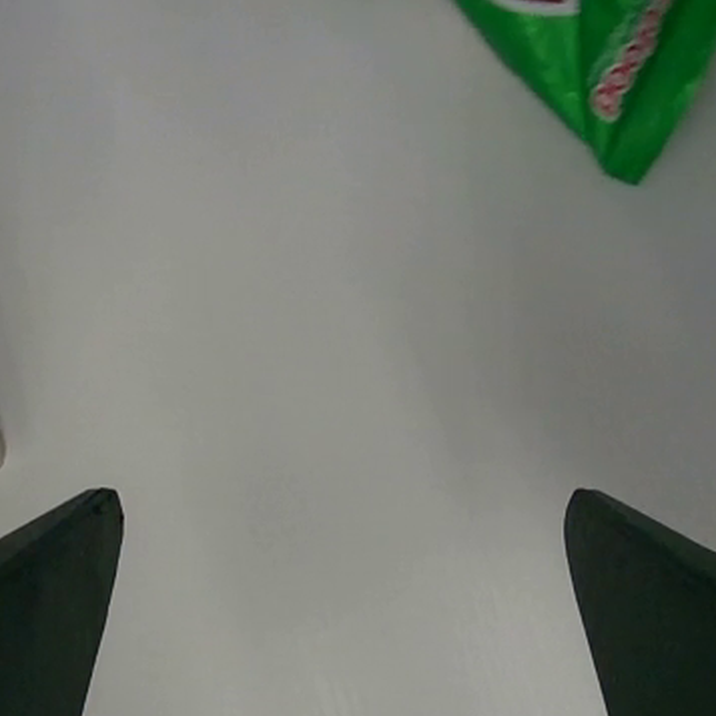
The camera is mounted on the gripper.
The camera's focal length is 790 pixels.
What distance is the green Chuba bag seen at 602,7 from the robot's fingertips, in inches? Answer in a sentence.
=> Distance from the claw tips to the green Chuba bag seen at 602,7 is estimated at 6.8 in.
